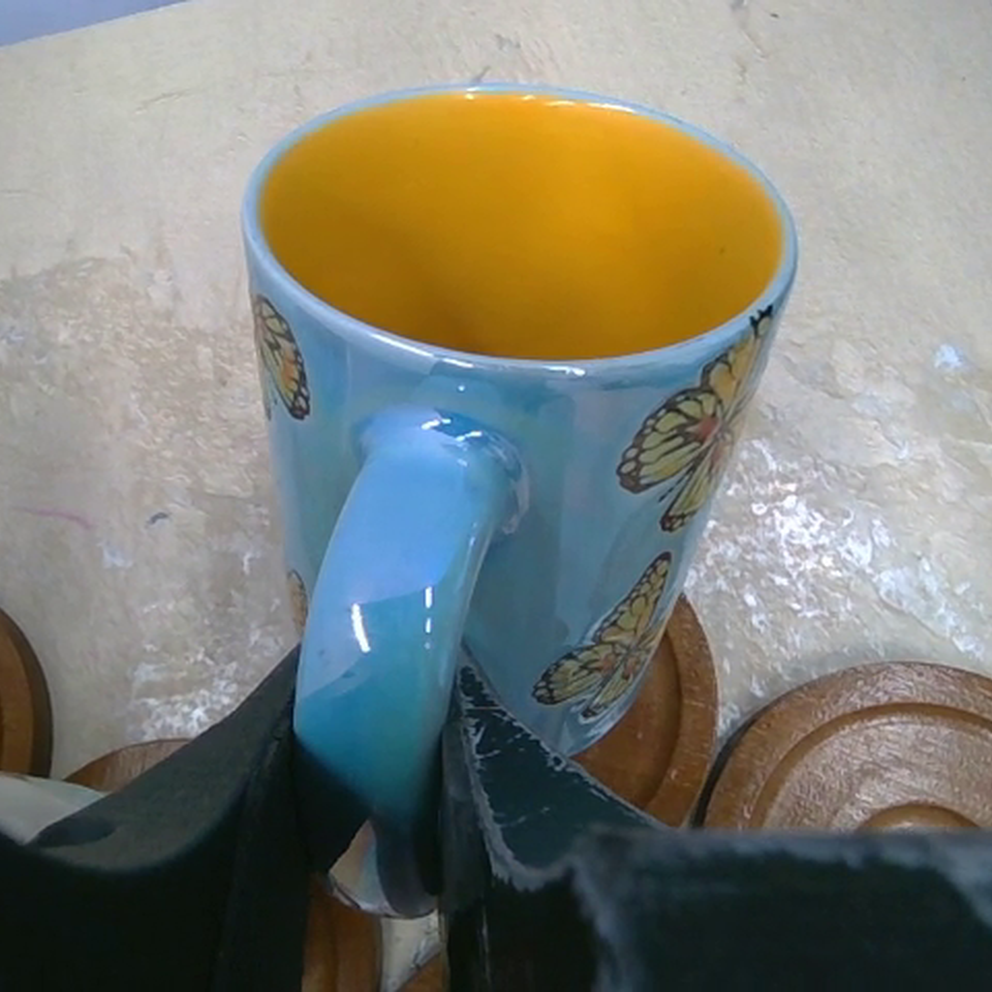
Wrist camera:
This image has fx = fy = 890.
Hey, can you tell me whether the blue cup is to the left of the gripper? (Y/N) N
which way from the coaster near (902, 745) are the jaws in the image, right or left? left
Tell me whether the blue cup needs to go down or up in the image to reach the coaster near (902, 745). down
